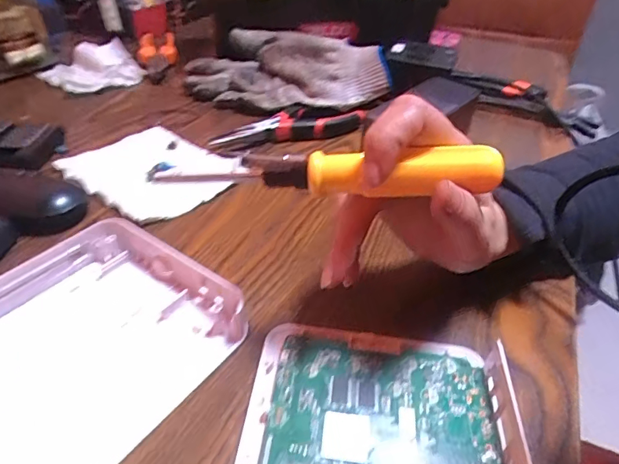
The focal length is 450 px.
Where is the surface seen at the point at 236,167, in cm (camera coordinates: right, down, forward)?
(-6.2, -5.5, 38.6)

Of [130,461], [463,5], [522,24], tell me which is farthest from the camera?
[522,24]

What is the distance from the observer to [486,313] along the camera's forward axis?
281 millimetres

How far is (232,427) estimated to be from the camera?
21.6 centimetres

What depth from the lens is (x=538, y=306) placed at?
287 millimetres

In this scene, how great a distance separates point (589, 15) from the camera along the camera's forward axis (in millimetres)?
1151

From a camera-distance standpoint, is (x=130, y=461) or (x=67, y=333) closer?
(x=130, y=461)

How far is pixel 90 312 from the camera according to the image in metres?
0.275

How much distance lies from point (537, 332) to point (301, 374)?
5.80 inches

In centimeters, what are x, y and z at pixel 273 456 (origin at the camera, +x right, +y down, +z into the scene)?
(-1.5, 9.7, 19.5)

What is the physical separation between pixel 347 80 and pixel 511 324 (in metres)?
0.318

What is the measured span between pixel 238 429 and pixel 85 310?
12.7 centimetres

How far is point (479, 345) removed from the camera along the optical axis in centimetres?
26.0

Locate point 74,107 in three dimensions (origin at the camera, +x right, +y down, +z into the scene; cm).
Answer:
(-23.5, -12.5, 45.2)

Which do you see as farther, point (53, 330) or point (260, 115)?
point (260, 115)

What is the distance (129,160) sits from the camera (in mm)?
404

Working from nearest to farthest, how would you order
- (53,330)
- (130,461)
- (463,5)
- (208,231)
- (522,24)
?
(130,461) < (53,330) < (208,231) < (463,5) < (522,24)

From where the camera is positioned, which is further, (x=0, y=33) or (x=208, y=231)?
(x=0, y=33)

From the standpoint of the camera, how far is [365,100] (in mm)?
488

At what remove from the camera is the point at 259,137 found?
0.424 metres

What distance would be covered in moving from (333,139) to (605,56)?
1.228 metres

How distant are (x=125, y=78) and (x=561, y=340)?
0.487 meters

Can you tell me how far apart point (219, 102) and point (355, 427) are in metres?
0.371
